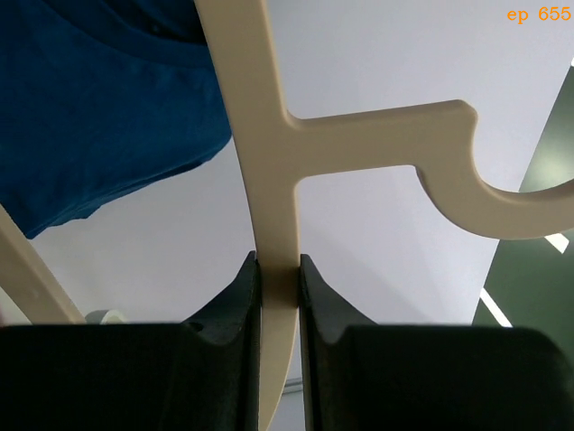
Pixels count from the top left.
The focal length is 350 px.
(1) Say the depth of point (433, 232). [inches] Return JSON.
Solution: {"result_in": 28.4}
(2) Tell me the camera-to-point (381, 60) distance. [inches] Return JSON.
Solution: {"result_in": 19.7}
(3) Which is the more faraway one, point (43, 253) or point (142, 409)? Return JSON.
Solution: {"result": "point (43, 253)"}
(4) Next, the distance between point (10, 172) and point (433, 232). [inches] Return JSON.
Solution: {"result_in": 27.2}
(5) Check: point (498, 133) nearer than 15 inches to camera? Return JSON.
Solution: {"result": false}
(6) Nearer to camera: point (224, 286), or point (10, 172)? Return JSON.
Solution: {"result": "point (10, 172)"}
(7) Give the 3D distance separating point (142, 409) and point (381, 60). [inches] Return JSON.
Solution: {"result_in": 21.6}
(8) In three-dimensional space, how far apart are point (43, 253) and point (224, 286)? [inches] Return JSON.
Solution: {"result_in": 13.0}
